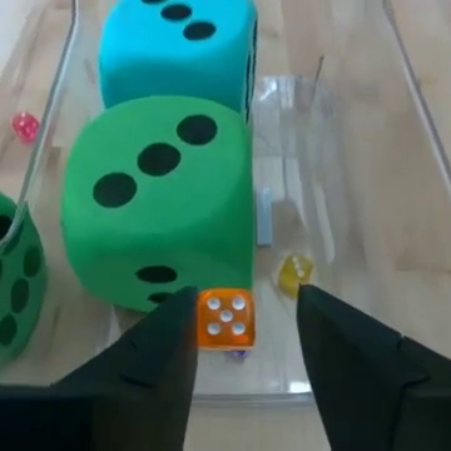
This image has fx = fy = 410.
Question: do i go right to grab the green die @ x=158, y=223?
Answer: no

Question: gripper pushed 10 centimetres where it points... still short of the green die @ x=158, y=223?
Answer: no

